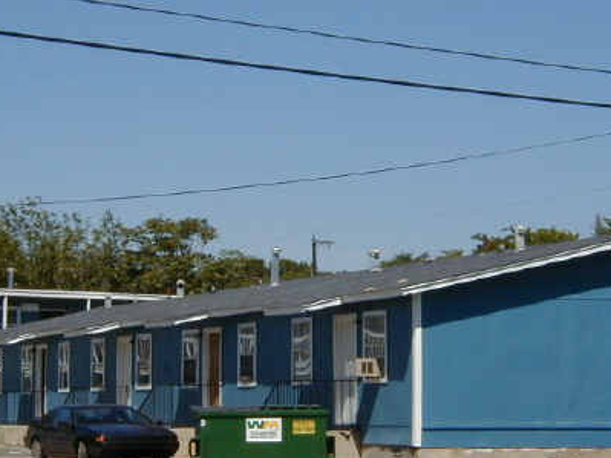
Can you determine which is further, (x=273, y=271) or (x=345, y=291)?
(x=273, y=271)

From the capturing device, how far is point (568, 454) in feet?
89.1

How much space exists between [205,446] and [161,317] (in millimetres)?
12597

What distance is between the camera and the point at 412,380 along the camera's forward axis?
26.7m

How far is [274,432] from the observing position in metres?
23.3

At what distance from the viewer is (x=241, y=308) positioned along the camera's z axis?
3270 cm

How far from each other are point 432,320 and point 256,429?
4.88 meters

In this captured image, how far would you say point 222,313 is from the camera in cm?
3327

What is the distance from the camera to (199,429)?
23.1m

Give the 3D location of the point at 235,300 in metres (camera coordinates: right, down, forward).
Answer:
(-1.68, 1.72, 36.49)

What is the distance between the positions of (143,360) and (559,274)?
46.5ft

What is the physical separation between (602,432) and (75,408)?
10055mm

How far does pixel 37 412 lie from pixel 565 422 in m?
21.6

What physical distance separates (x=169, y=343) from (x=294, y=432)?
14105 mm

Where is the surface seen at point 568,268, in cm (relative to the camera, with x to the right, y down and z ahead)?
(480, 73, 2773)

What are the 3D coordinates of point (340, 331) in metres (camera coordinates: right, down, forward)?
(0.69, 2.01, 29.84)

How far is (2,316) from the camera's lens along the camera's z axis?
178ft

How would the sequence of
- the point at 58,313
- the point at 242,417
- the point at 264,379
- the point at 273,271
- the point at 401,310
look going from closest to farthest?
the point at 242,417
the point at 401,310
the point at 264,379
the point at 273,271
the point at 58,313

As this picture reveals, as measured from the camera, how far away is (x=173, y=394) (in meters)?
36.3

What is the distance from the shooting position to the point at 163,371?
3741 cm

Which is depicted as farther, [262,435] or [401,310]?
[401,310]

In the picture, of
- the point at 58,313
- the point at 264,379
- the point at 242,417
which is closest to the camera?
the point at 242,417

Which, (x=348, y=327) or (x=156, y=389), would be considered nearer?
(x=348, y=327)
